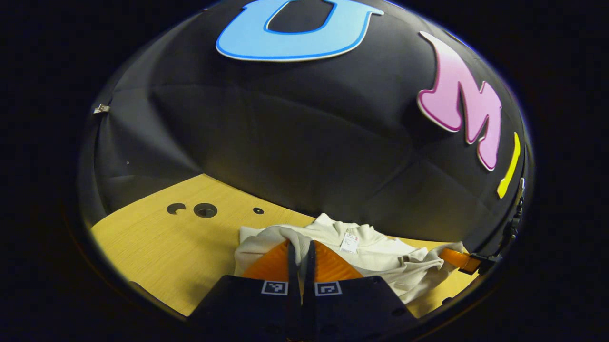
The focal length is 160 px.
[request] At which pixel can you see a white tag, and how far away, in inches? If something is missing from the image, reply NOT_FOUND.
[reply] (349,243), 11.3 inches
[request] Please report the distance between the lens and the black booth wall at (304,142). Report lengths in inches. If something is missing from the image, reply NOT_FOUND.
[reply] 9.4 inches from the camera.
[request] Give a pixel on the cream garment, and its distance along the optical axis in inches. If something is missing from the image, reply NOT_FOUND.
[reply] (376,259), 9.9 inches
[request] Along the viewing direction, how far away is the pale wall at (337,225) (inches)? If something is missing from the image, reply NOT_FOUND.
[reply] NOT_FOUND
